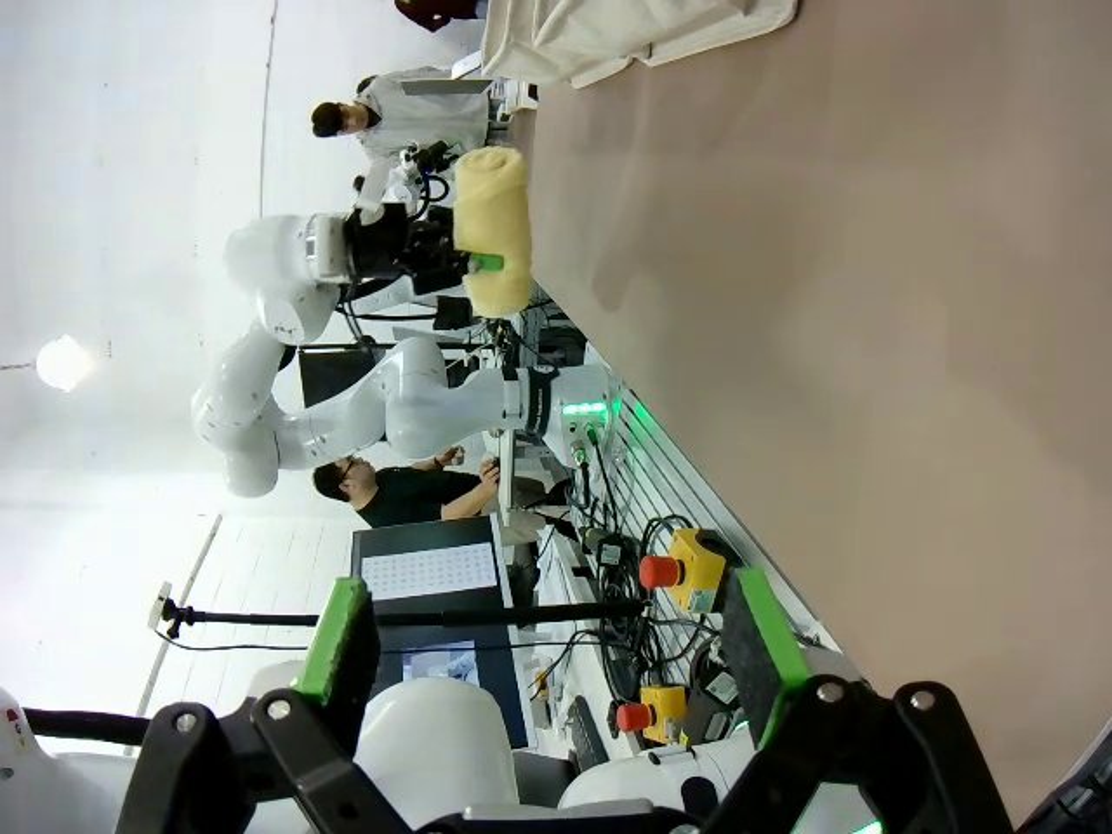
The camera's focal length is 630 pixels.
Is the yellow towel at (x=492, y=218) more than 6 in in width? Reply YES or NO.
NO.
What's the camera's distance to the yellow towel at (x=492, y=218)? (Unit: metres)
0.668 m.
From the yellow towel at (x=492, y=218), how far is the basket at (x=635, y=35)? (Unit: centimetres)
29.9 cm.
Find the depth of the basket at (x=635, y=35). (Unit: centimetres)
40.5 cm.
